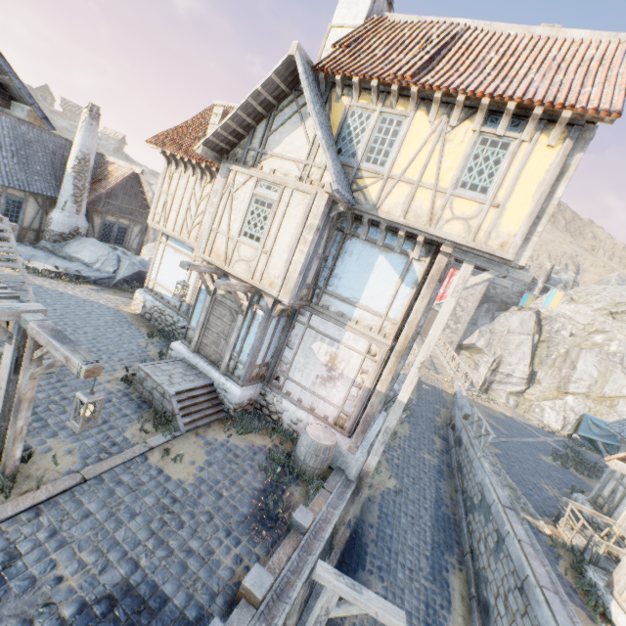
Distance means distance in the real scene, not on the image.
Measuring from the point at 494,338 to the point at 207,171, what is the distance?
129 ft

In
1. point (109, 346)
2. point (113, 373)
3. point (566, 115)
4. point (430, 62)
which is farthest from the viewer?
point (109, 346)

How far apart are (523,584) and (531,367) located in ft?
112

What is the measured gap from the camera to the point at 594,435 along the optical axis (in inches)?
564

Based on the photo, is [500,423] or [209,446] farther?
[500,423]

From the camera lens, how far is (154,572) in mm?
4988

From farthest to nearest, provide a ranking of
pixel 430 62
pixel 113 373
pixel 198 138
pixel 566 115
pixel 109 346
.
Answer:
1. pixel 198 138
2. pixel 109 346
3. pixel 113 373
4. pixel 430 62
5. pixel 566 115

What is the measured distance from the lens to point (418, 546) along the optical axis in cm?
1093

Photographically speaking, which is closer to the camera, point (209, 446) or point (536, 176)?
point (536, 176)

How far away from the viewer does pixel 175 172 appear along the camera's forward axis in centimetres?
1244

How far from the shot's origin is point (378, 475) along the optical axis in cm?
1323

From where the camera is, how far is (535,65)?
7.51 meters

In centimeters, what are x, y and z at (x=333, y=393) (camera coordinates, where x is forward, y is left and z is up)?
(929, -60, -239)

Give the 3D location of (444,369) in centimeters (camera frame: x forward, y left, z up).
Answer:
(2753, -1157, -495)

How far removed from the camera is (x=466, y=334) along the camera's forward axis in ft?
134

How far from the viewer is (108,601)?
4453mm

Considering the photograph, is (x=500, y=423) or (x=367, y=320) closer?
(x=367, y=320)

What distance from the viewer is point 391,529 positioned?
1118 centimetres

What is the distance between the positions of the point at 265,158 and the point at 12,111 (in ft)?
17.8

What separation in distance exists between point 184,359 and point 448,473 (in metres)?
13.0

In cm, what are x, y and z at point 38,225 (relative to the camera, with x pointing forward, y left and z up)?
(1662, 1457, 465)

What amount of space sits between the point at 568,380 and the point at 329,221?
36.2 m

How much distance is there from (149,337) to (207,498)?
7.70 m
